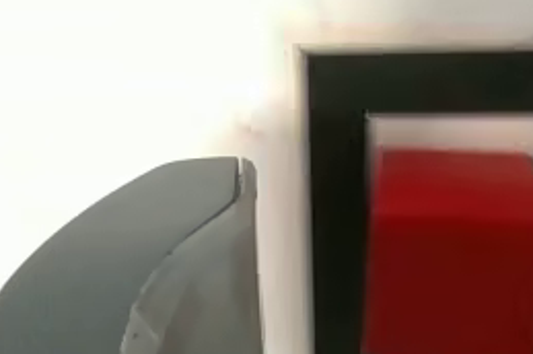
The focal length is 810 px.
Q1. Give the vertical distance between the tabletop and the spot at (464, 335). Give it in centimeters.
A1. ~3.8 cm

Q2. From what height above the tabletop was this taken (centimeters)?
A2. ~20.3 cm

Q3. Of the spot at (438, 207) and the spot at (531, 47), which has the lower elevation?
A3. The spot at (531, 47)

